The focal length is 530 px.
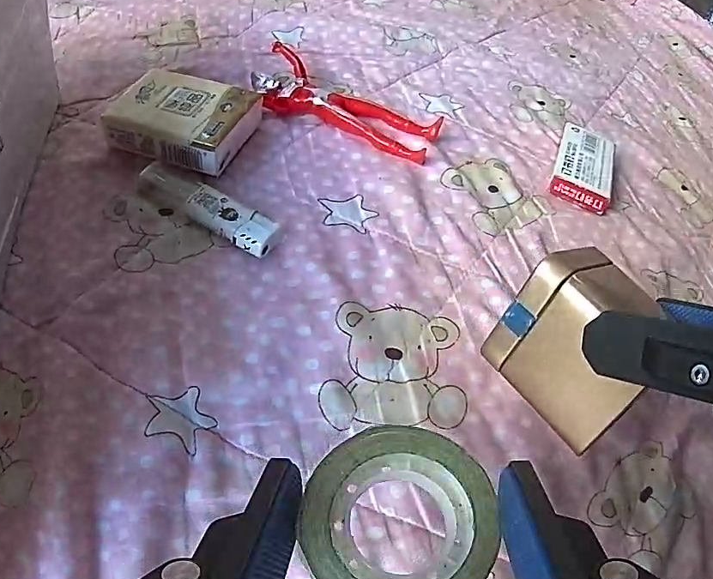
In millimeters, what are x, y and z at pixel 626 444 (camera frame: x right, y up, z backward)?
(119, -67, -204)

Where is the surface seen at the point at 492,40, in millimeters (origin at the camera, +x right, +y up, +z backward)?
(117, 226, -426)

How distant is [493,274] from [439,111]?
5.38 inches

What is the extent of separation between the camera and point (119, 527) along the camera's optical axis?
15.4 centimetres

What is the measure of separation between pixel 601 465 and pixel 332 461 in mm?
138

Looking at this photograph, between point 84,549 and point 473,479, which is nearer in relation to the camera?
point 473,479

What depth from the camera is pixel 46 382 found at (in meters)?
0.181

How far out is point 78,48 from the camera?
0.325 m

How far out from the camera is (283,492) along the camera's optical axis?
108mm

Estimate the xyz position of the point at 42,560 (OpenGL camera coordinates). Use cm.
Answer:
(-11.1, -8.9, -14.1)

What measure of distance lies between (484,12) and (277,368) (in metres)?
0.434

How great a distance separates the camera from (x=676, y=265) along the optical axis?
28.5 cm

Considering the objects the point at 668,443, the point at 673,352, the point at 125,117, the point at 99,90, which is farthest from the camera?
the point at 99,90

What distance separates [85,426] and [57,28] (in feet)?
1.137

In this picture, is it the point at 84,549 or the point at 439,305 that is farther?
the point at 439,305

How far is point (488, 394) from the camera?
210 mm

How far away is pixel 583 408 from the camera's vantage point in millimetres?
155

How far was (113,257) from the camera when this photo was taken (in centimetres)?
22.2

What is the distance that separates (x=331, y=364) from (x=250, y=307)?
4.3 cm

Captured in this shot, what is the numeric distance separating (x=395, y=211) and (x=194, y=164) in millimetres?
106

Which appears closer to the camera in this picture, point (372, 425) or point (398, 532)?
point (398, 532)

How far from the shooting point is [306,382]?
201 millimetres

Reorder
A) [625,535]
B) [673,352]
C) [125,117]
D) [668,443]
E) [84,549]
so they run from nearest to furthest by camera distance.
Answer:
[673,352], [84,549], [625,535], [668,443], [125,117]
